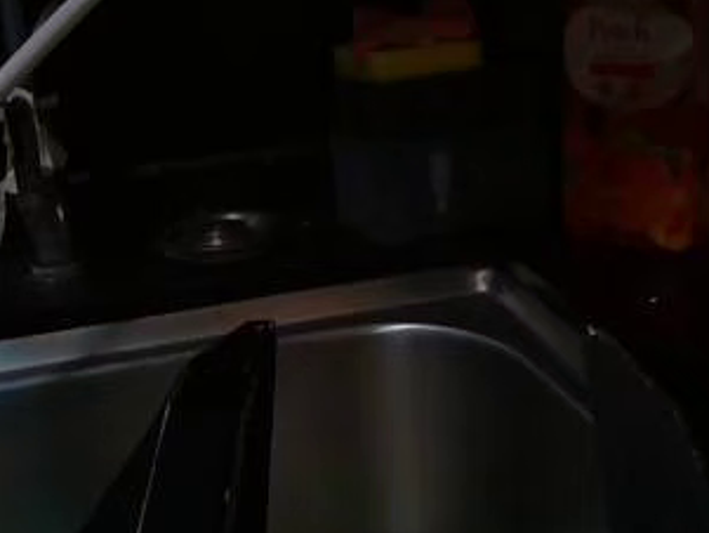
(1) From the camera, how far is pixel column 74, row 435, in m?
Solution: 0.518 m
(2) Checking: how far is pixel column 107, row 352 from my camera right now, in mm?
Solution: 521 mm
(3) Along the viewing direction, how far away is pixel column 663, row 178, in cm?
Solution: 51.0 cm
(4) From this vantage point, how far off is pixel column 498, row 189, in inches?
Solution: 23.1 in
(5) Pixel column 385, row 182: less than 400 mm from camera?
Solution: Nope
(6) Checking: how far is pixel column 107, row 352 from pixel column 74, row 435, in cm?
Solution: 4.7 cm
